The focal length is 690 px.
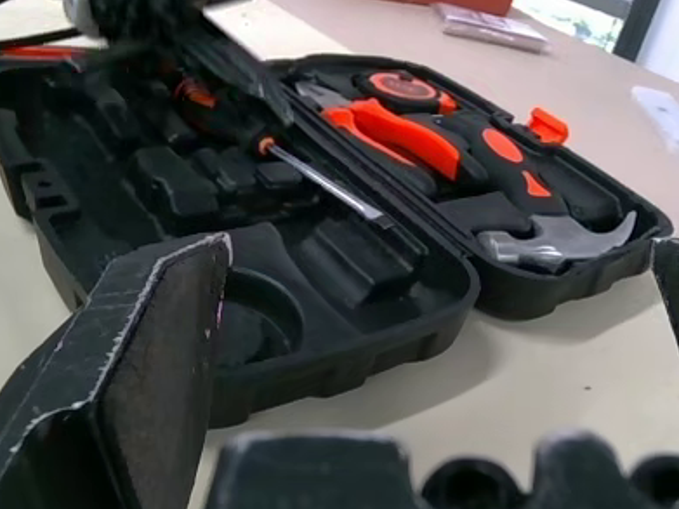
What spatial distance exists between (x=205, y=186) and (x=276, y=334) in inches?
3.61

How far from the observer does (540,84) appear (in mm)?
618

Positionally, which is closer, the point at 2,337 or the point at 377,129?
the point at 2,337

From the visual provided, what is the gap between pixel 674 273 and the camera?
9.2cm

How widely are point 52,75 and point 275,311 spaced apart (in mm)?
198

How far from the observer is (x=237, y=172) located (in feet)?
1.021

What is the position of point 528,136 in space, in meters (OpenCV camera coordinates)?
(0.114, -0.072, 0.403)

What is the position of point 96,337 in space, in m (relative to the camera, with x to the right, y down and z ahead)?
(-0.023, 0.008, 0.067)

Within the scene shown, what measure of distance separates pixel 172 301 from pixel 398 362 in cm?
18.0

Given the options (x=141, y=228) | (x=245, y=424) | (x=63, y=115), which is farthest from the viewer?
(x=63, y=115)

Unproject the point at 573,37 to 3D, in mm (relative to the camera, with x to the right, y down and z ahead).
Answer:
(297, -276, 839)

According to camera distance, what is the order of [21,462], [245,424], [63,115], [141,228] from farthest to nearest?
[63,115], [141,228], [245,424], [21,462]

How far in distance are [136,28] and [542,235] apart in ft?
0.718

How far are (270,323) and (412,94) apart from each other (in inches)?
9.08

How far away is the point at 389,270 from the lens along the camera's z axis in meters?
0.274

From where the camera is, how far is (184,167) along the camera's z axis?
0.307 metres

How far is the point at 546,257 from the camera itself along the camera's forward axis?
303mm

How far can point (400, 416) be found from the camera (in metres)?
0.237

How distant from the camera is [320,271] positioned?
27.4 cm

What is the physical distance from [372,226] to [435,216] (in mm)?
31

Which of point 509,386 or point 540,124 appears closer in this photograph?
point 509,386

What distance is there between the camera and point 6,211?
29.6cm

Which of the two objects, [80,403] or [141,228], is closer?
[80,403]
